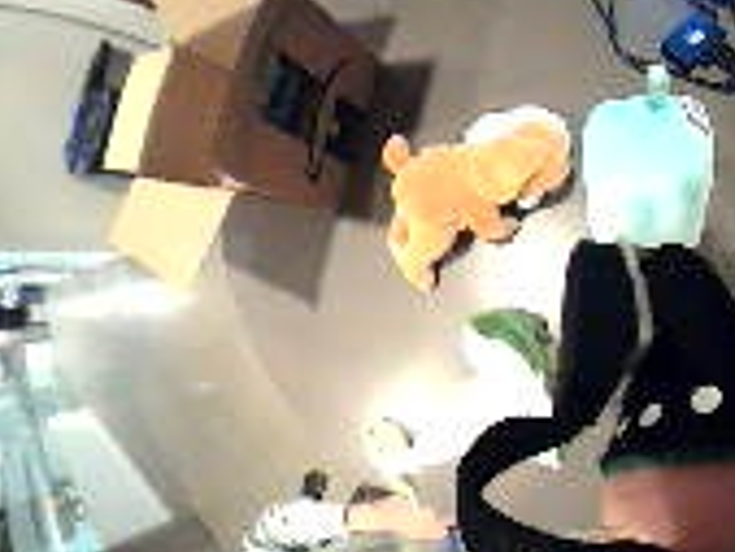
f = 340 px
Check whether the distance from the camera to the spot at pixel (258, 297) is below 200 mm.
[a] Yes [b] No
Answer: [b]
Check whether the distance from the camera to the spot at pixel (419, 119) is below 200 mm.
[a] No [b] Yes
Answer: [a]
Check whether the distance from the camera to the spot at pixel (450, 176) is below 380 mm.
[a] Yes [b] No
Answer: [a]
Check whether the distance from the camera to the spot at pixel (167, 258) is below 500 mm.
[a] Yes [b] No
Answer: [a]
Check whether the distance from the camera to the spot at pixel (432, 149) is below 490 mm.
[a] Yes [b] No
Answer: [a]
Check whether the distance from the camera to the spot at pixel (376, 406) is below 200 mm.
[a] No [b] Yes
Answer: [a]
